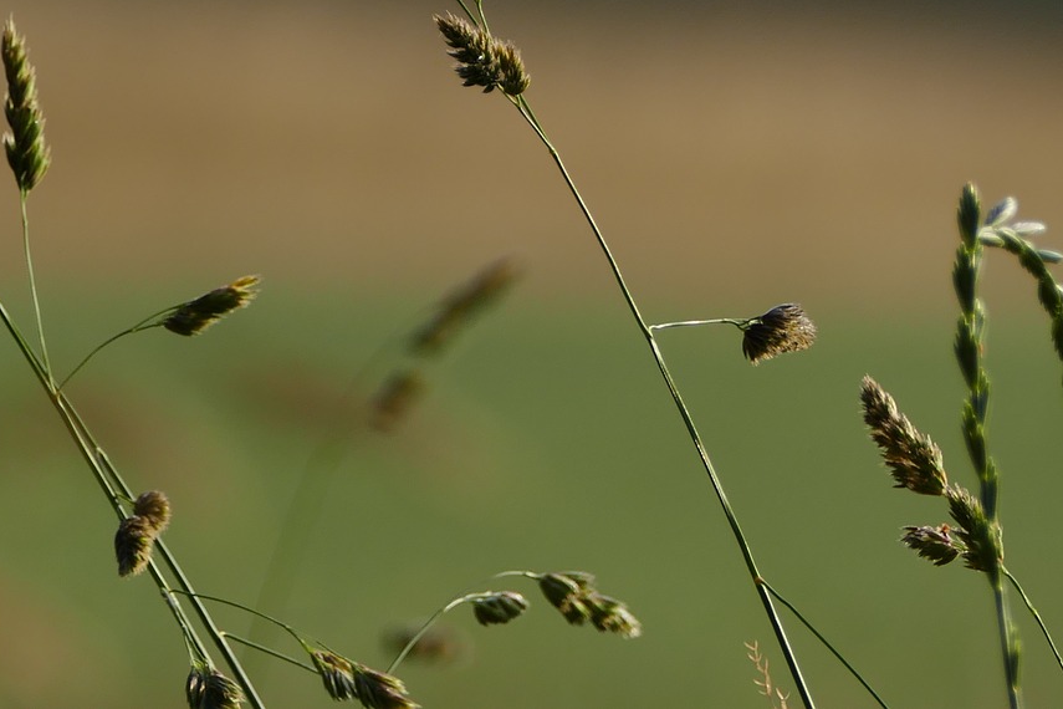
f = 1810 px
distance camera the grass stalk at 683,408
221 mm
